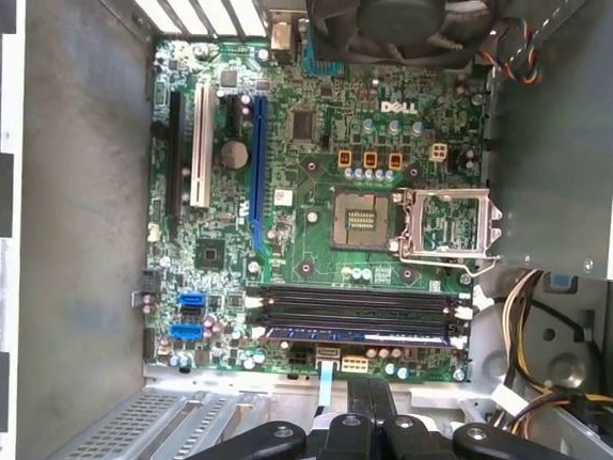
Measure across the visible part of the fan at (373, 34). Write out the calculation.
Real span ≈ 9.3 cm
Opposite edges: (312, 34), (486, 34)
Apparent span = 486 − 312 = 174 px
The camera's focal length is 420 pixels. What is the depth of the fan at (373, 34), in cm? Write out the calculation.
Distance = focal length × real span / apparent span = 420 × 9.3 / 174 = 22.4 cm
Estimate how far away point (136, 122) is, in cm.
29.5
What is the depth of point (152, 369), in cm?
33.0
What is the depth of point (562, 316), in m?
0.32
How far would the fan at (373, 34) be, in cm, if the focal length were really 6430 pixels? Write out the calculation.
Distance = focal length × real span / apparent span = 6430 × 9.3 / 174 = 343.7 cm
